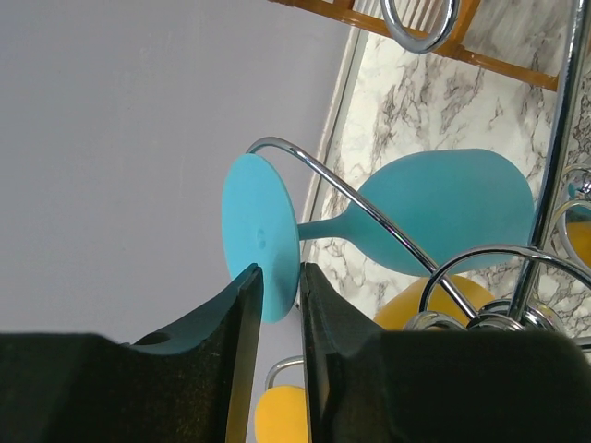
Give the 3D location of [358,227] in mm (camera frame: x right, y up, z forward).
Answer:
(32, -1, 192)

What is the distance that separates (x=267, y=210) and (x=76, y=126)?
1.148 ft

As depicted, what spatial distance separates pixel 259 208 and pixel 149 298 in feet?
1.557

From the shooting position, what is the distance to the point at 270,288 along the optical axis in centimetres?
15.9

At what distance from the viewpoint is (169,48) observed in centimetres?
41.4

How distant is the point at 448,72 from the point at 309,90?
0.695 feet

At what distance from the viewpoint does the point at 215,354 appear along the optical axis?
72 millimetres

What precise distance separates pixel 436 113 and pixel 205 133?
30.2cm

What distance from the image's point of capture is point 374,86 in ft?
1.694

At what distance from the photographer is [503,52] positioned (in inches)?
14.90

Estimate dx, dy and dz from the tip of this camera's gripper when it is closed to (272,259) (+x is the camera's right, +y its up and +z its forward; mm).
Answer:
(-4, 4, 7)

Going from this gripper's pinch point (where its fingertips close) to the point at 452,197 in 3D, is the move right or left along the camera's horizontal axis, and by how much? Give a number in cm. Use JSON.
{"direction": "right", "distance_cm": 9.3}

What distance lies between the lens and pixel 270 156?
22.78 inches

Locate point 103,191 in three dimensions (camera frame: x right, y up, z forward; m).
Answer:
(-0.242, 0.043, 0.446)

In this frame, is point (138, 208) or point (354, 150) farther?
point (354, 150)

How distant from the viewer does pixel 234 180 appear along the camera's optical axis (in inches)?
6.81

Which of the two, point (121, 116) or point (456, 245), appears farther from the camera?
point (121, 116)

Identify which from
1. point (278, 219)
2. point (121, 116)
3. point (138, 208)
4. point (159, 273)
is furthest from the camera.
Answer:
point (159, 273)

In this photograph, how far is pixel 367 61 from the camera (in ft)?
1.706

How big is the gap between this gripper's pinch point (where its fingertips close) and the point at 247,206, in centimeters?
3.7

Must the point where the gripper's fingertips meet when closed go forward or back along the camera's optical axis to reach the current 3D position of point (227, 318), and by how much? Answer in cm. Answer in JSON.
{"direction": "back", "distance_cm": 6.1}

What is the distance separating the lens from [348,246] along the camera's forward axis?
598 mm

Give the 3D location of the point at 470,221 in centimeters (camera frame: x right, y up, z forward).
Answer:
(9.8, 0.3, 20.5)

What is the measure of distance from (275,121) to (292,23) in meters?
0.135

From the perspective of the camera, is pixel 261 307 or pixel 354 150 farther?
pixel 354 150

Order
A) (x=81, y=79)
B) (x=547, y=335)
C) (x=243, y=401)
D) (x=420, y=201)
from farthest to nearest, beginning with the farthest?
1. (x=81, y=79)
2. (x=420, y=201)
3. (x=243, y=401)
4. (x=547, y=335)

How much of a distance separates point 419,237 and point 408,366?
17.2cm
